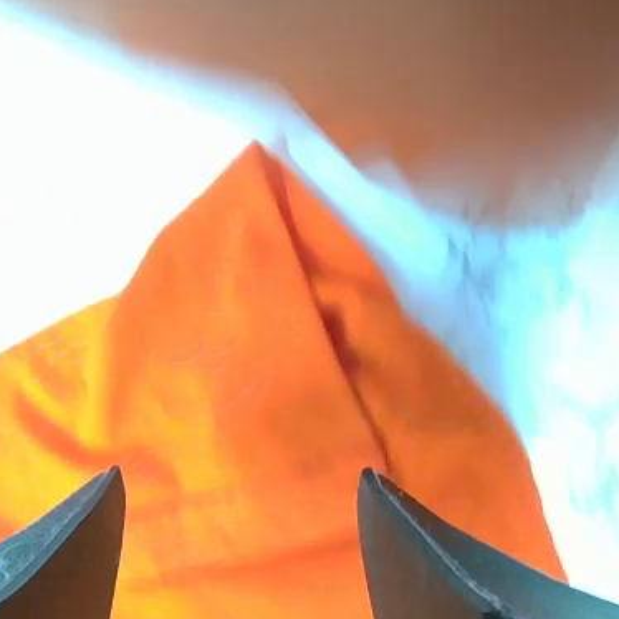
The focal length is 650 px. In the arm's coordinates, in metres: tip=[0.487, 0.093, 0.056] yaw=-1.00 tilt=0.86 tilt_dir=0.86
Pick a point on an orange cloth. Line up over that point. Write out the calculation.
Orange cloth: pixel (257, 368)
Going straight down, the gripper lands at: (269, 458)
Error right in the image: about -0.003 m
Error up in the image: about 0.025 m
Image right, in the arm's axes = (cos(yaw), sin(yaw)) = (cos(-1.00), sin(-1.00)) = (0.540, -0.841)
Image up, in the arm's axes = (-sin(yaw), cos(yaw)) = (0.841, 0.540)
Move = error right * image right + error up * image up = -0.003 * (0.540, -0.841) + 0.025 * (0.841, 0.540) = (0.019, 0.016) m
New position = tip + move = (0.487, 0.093) + (0.019, 0.016) = (0.506, 0.109) m
Length of the move = sqrt(0.019^2 + 0.016^2) = 0.025 m
Lined up already (within 0.02 m)? 0.025 >= 0.02, so no
